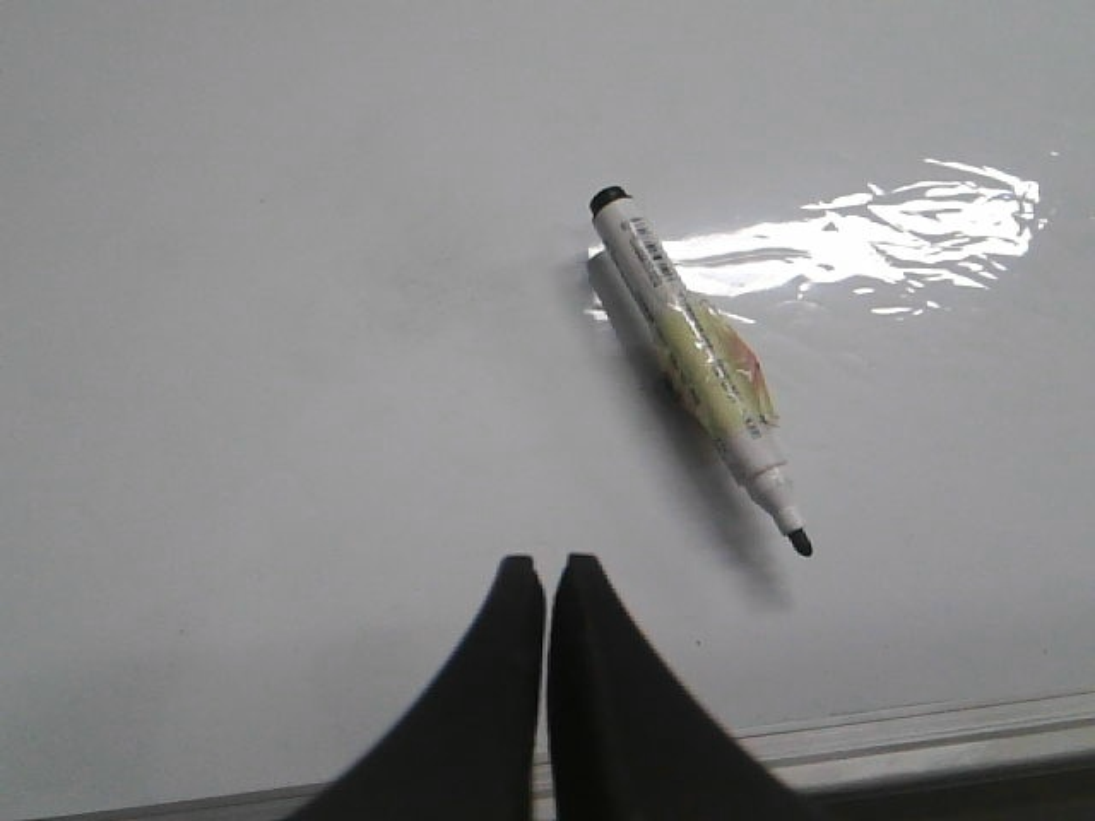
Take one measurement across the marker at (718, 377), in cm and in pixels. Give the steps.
Actual size ≈ 11.1 cm
Edge pixels: (595, 195), (791, 485)
Apparent size = √((791 − 595)² + (485 − 195)²) = 350 px
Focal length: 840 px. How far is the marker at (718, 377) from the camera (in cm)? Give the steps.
Depth = focal length × actual size ÷ apparent size = 840 × 11.1 ÷ 350 = 26.6 cm
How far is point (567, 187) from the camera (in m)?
0.308
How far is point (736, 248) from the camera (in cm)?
29.8
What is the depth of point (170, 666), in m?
0.245
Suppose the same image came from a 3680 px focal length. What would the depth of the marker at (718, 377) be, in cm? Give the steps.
Depth = focal length × actual size ÷ apparent size = 3680 × 11.1 ÷ 350 = 116.7 cm
